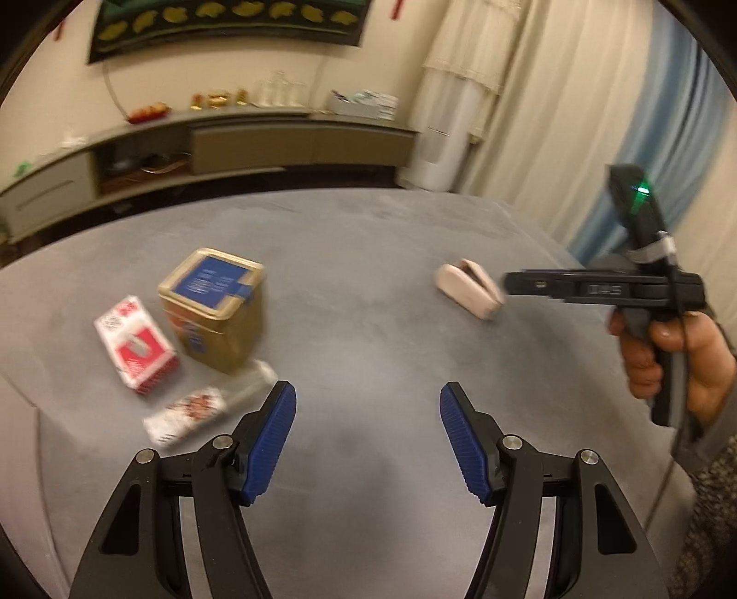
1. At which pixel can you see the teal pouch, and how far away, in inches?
not in frame
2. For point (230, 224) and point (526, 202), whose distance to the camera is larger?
point (526, 202)
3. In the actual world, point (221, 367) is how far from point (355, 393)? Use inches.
3.3
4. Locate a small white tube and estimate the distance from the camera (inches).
(203, 410), 5.1 inches
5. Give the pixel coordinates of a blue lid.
(214, 309)
